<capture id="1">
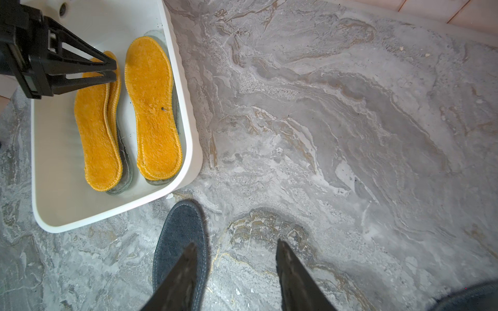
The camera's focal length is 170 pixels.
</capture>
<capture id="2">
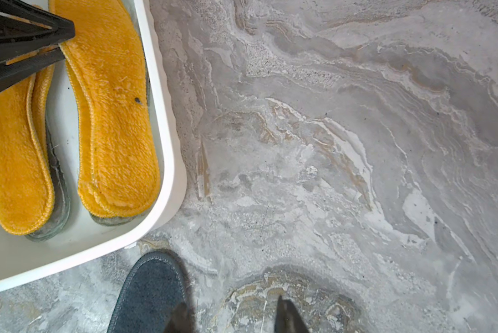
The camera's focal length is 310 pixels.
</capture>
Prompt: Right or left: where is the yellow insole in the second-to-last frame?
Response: Left.

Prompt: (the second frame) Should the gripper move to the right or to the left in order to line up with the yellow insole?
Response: Left.

